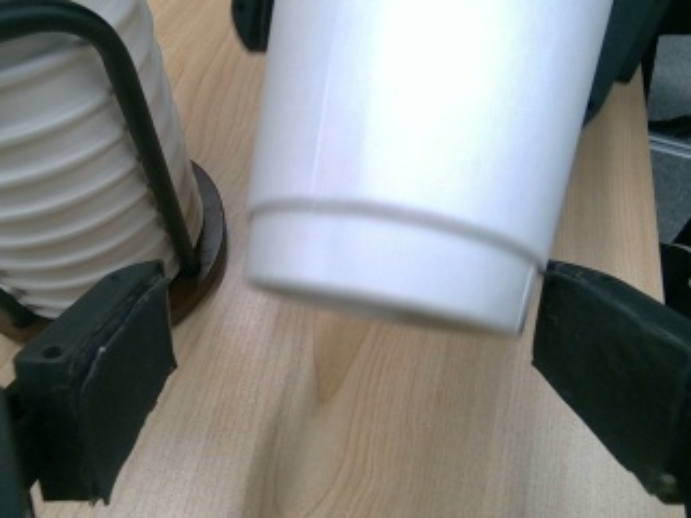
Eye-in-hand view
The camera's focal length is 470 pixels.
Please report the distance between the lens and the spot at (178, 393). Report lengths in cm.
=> ~17.0 centimeters
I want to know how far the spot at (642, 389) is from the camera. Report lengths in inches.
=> ~2.9 inches
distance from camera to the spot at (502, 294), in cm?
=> ~8.7 centimeters
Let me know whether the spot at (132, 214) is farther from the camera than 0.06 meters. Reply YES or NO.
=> YES
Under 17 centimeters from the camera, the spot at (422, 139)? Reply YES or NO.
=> YES
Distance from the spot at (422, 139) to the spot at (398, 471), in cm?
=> ~12.7 centimeters
